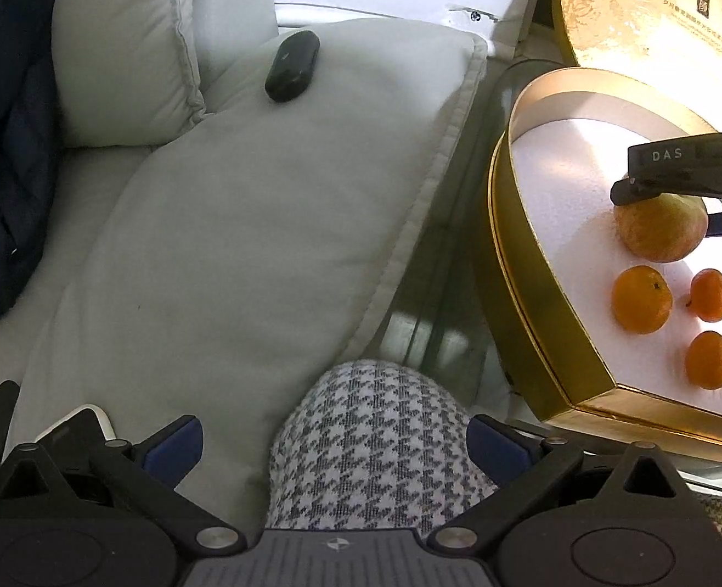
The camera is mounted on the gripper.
nearer the camera? the black remote at (292,65) or the houndstooth-clad knee at (373,446)
A. the black remote
B. the houndstooth-clad knee
-> B
Determine whether the spot at (574,457) is positioned at a distance of less than 4.7 cm from the camera.
A. Yes
B. No
-> B
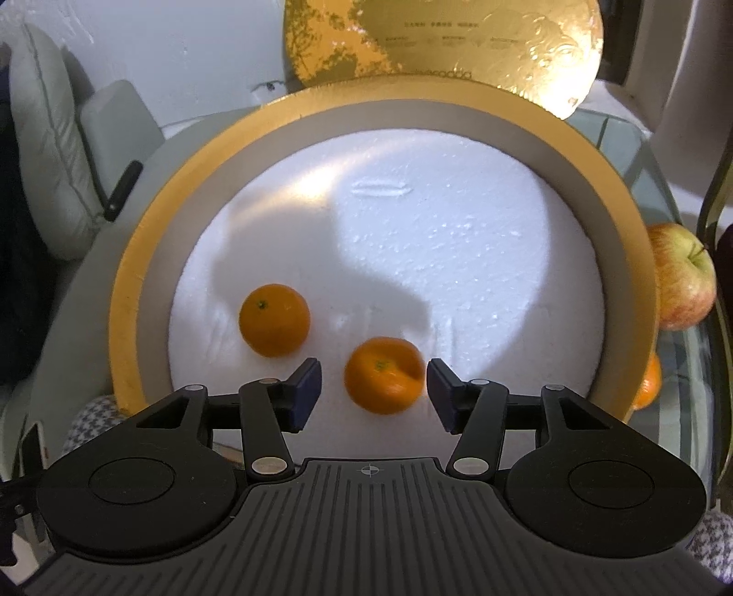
nearer the camera? the round gold box at (137,256) or the spot at (259,175)
A. the spot at (259,175)
B. the round gold box at (137,256)
-> B
Determine whether the gold lid at (458,41) is positioned at a distance of less than 10 cm from the camera.
A. No
B. Yes
-> A
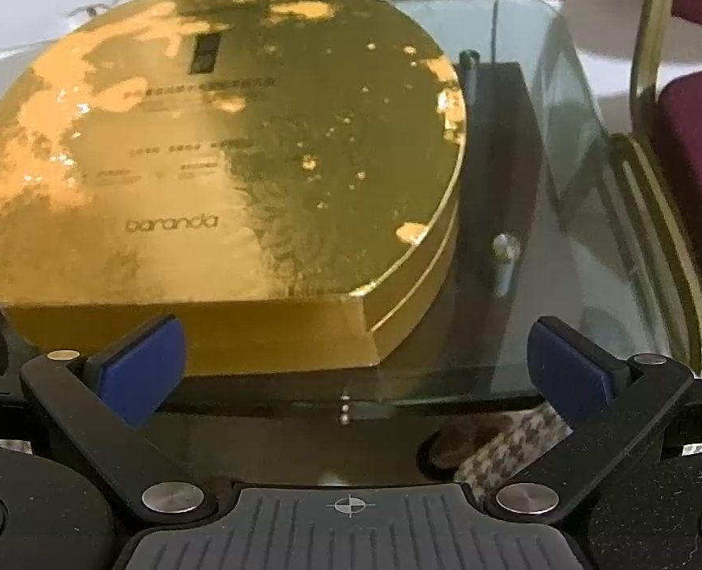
nearer the camera? the spot at (603,443) or the spot at (201,187)
A. the spot at (201,187)
B. the spot at (603,443)
-> B
Determine whether the spot at (587,281) is positioned at a distance of less than 65 cm from the camera.
A. Yes
B. No
-> A
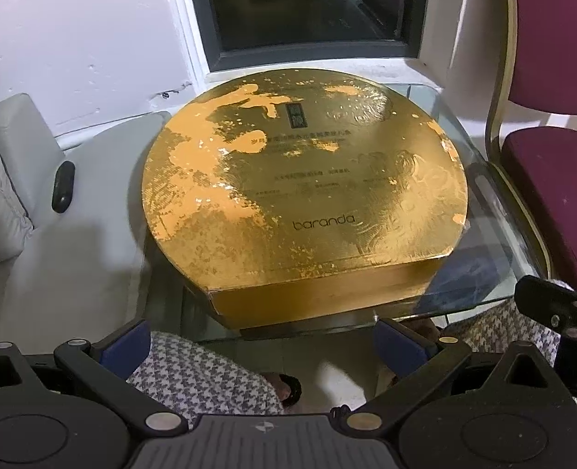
nearer the camera? the grey sofa at (45,238) or the large round gold box at (303,201)
A. the large round gold box
B. the grey sofa
-> A
Determine whether the small black remote at (62,187) is positioned at a distance of less than 90 cm from the camera.
A. Yes
B. No
-> A
